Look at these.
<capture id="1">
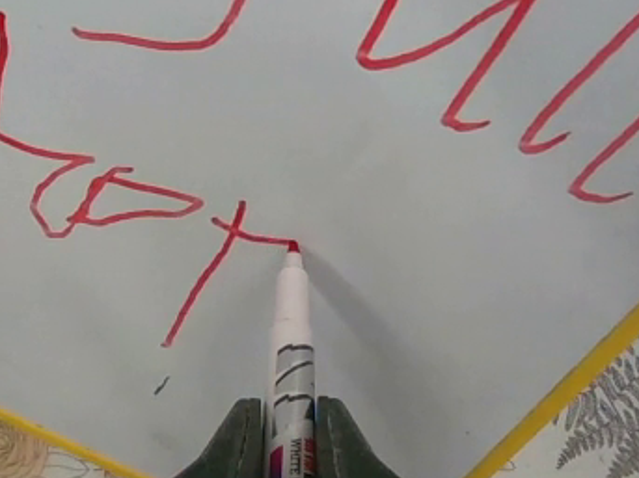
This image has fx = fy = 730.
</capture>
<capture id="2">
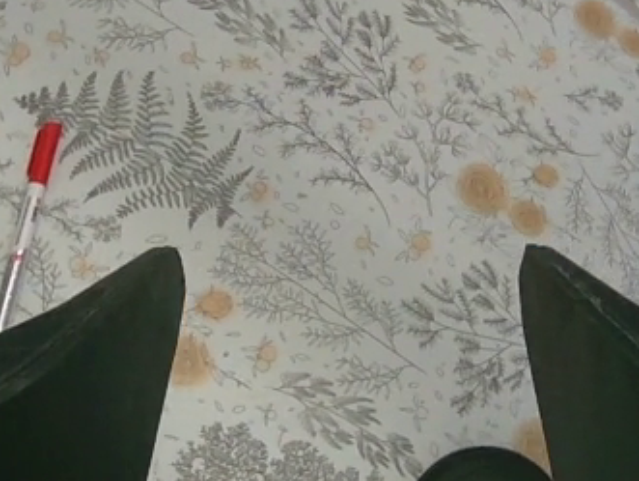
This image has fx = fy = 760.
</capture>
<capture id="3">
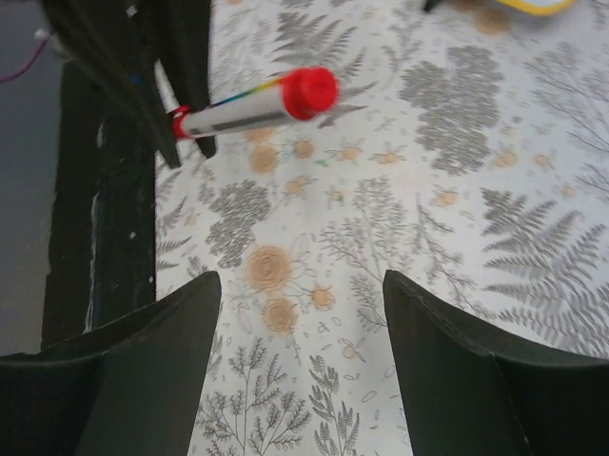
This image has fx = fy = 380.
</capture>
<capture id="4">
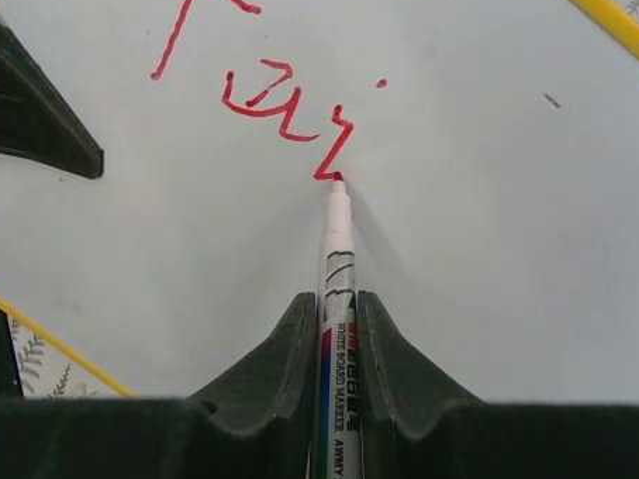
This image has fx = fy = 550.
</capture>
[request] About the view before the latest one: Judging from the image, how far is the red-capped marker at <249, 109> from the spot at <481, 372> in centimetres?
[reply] Around 7.6 centimetres, point to point.
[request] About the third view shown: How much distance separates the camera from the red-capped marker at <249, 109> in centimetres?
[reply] That's 9.1 centimetres.
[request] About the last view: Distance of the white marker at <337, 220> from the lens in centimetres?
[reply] Maybe 16.2 centimetres.
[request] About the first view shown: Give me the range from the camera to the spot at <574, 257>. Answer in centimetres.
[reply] The camera is 16.9 centimetres from the spot at <574, 257>.
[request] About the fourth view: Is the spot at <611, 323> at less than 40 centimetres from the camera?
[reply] yep
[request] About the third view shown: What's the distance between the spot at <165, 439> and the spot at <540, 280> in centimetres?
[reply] ~28.1 centimetres
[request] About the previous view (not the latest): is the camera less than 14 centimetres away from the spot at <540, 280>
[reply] nope
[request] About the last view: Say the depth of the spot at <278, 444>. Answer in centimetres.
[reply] Around 6.2 centimetres.
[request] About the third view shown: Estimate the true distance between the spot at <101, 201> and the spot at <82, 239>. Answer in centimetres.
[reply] roughly 4.3 centimetres
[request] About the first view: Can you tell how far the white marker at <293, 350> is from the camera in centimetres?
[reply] 14.9 centimetres from the camera.
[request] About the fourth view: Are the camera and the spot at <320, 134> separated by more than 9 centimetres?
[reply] yep
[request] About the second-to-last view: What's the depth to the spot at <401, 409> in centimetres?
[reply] It's 27.3 centimetres away.
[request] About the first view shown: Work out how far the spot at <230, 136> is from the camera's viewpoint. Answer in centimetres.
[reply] Around 17.4 centimetres.
